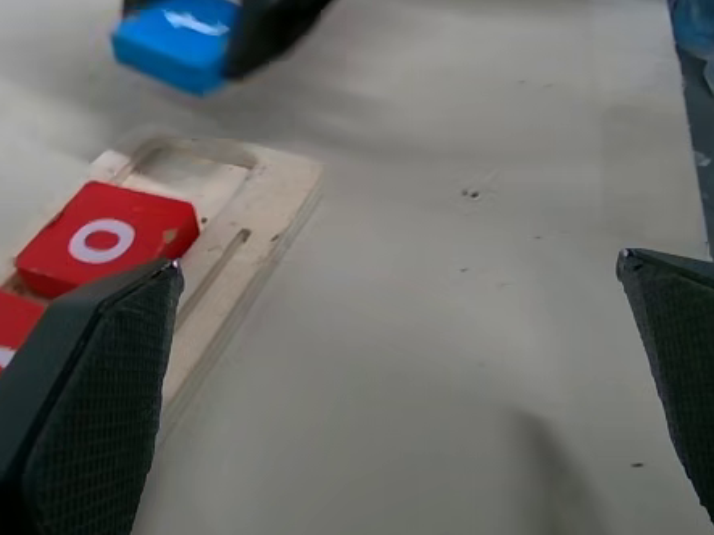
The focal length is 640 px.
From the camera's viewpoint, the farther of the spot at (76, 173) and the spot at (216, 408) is the spot at (76, 173).
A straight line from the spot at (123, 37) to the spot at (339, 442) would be eleven centimetres long.
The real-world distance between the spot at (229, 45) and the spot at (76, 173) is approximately six centimetres.
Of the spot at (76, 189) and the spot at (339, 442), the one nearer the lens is the spot at (339, 442).
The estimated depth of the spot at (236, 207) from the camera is seventeen centimetres.
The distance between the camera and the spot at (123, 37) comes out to sixteen centimetres.
